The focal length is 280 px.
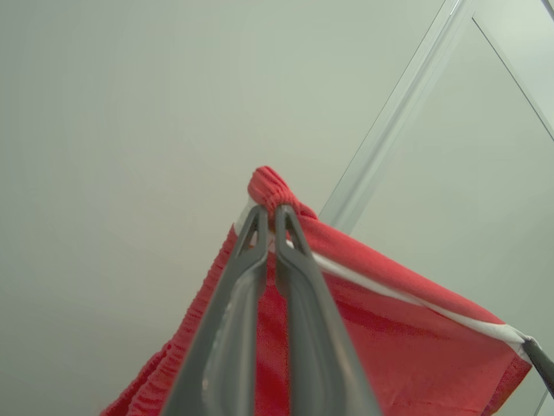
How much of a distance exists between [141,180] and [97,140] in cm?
6.6

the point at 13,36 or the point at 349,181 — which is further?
the point at 349,181

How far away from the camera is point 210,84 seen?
14.16 inches

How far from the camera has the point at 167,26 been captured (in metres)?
0.333

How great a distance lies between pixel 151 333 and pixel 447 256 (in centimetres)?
50.6

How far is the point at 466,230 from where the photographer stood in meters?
0.533

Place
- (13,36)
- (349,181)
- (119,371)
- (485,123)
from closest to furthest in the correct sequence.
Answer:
(13,36) → (119,371) → (349,181) → (485,123)

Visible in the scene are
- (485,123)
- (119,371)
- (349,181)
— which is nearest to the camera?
(119,371)

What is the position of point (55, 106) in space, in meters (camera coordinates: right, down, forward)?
(-0.242, -0.112, 0.282)

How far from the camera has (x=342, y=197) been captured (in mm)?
464

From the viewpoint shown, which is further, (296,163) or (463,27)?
(463,27)

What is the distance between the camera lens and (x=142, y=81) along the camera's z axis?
31.8 cm

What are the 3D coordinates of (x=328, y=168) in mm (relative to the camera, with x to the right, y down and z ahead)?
(81, -63, 453)

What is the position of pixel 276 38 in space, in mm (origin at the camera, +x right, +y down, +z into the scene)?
(-1, -242, 391)

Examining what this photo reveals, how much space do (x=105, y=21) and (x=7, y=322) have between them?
0.366m

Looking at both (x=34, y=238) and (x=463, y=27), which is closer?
(x=34, y=238)

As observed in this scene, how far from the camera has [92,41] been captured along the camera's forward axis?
0.943 feet

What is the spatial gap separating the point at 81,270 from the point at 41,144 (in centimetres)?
15.1

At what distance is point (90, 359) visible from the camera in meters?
0.336

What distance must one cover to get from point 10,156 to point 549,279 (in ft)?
3.369

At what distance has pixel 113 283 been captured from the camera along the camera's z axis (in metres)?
0.336

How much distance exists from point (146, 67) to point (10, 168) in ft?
0.616

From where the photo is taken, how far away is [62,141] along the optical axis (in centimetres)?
29.0
